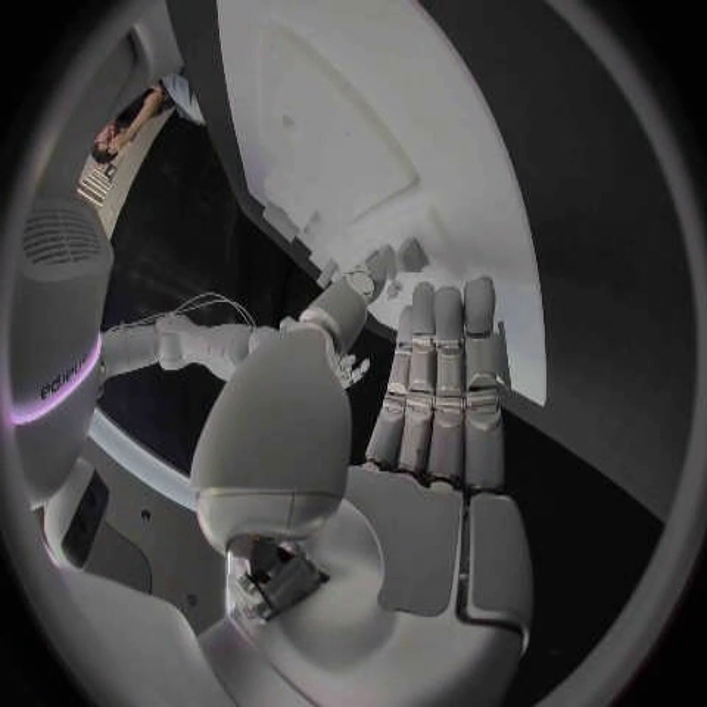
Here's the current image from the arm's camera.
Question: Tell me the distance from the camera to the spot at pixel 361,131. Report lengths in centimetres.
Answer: 7.9

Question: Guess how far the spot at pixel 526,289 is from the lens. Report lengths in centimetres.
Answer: 9.1

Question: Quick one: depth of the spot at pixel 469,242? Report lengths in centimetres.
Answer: 10.1

